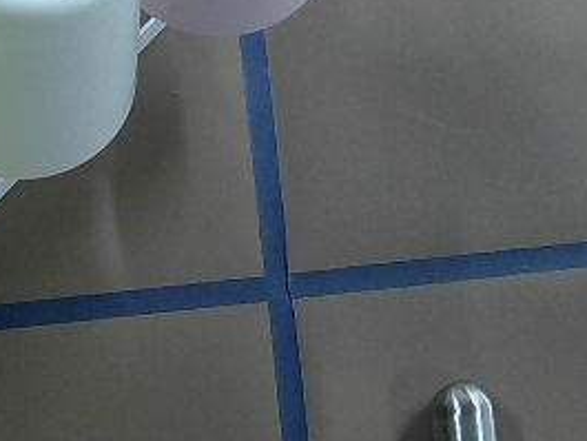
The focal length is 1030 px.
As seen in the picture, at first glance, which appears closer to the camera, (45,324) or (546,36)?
(45,324)

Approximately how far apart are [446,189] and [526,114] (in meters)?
0.042

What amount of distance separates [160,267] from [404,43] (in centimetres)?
12.6

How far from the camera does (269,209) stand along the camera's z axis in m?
0.394

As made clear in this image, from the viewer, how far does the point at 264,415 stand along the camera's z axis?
1.249 ft

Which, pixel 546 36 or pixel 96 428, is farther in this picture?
pixel 546 36

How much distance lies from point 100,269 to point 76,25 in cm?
14.7

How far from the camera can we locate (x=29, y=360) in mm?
379

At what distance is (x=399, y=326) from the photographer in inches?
15.32

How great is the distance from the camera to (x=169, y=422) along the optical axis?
378 mm

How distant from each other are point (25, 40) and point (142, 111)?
0.469 feet

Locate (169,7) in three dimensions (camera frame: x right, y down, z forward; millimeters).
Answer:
(-37, -62, 311)

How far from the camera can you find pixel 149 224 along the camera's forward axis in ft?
1.282

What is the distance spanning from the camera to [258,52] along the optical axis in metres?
0.404

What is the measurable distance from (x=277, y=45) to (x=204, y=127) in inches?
1.66

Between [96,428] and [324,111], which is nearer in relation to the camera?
[96,428]

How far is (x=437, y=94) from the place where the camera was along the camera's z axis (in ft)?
1.329

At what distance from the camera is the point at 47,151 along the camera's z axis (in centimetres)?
29.4

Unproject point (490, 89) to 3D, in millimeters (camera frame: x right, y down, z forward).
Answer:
(74, -49, 406)

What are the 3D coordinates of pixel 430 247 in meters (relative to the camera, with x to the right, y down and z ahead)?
(0.052, 0.010, 0.395)

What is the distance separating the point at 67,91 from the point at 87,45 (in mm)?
16
